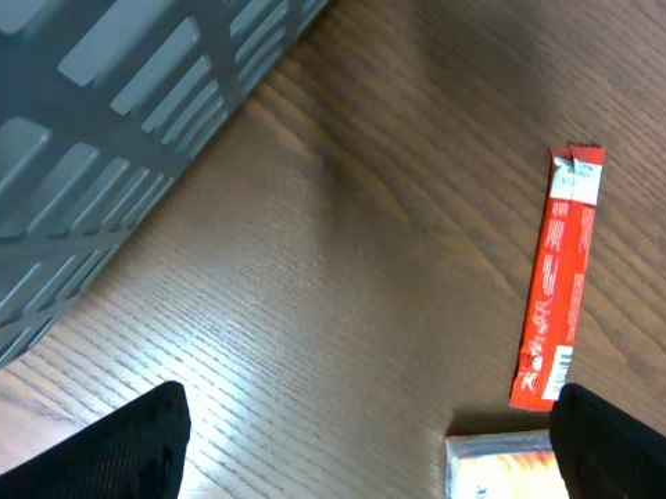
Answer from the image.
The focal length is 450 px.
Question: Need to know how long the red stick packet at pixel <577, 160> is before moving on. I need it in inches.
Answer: 6.2

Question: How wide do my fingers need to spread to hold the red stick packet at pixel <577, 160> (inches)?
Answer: 1.1

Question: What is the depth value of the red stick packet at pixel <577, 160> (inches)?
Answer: 10.3

